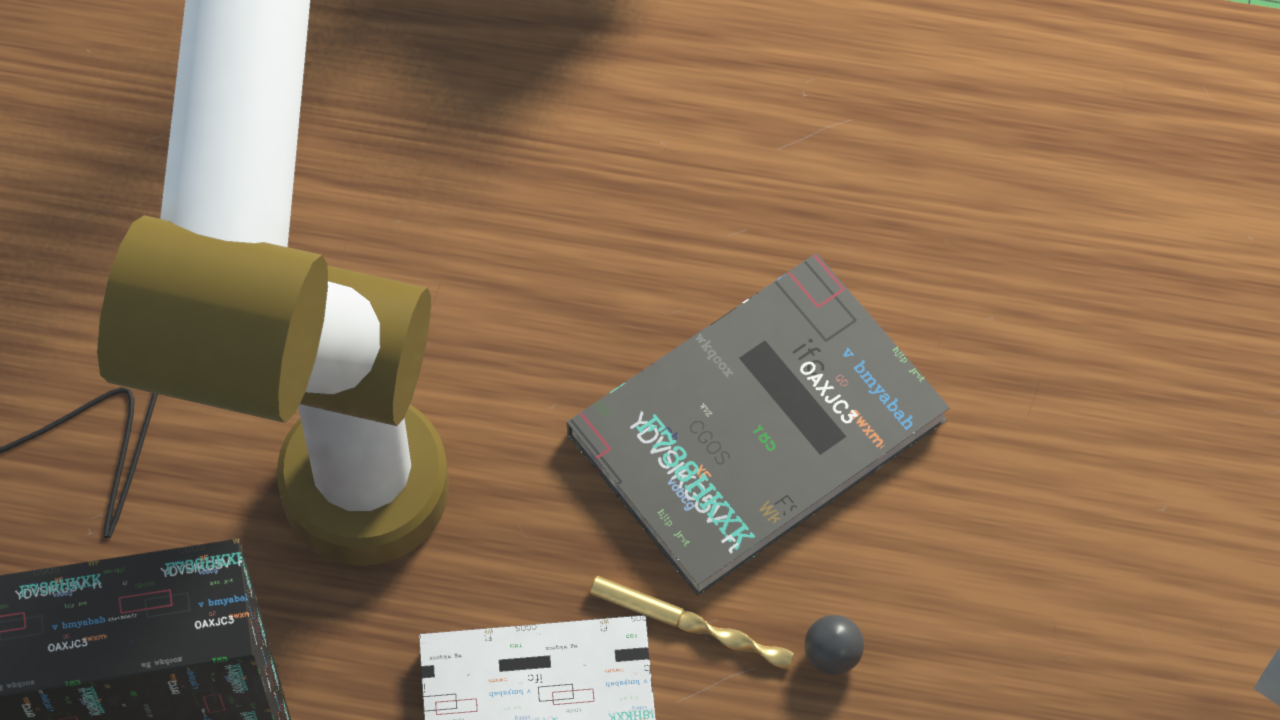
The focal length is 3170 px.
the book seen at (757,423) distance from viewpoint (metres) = 1.8
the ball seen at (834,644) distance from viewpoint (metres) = 1.7
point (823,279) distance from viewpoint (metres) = 1.8
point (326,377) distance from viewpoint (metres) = 1.5
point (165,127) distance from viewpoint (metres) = 1.9
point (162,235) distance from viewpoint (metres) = 1.3
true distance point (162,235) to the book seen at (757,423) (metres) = 0.5
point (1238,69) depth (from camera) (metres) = 1.9
